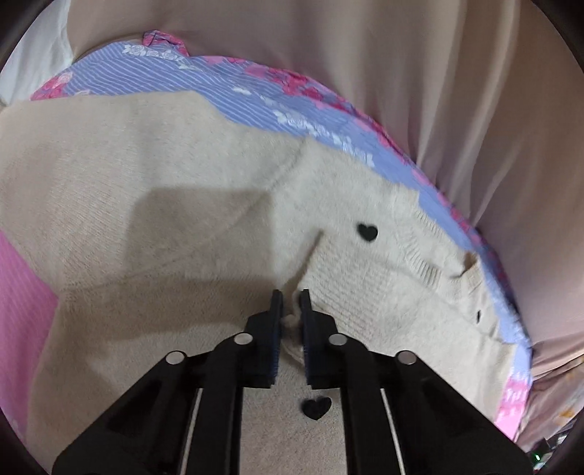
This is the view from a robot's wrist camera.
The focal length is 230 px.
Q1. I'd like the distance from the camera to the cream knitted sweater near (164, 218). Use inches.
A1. 4.3

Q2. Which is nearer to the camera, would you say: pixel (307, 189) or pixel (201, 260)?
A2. pixel (201, 260)

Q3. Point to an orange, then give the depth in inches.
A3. not in this picture

